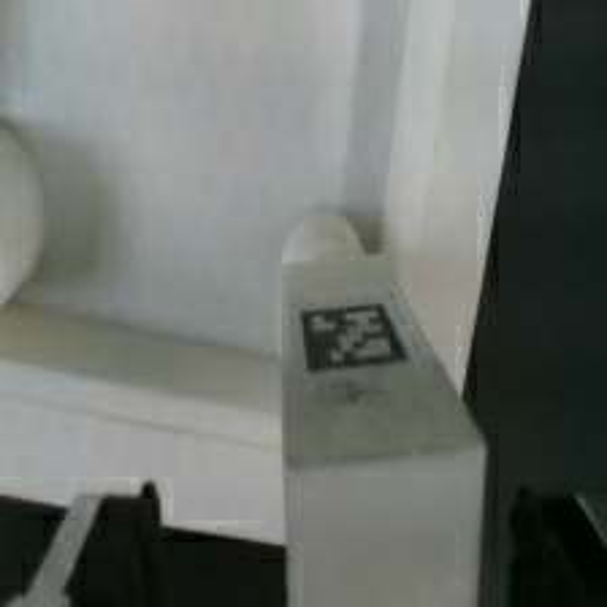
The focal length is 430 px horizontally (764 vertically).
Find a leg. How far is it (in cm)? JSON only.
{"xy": [367, 407], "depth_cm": 7.8}
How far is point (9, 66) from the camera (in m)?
0.14
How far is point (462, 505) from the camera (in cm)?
7.0
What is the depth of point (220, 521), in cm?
14.6
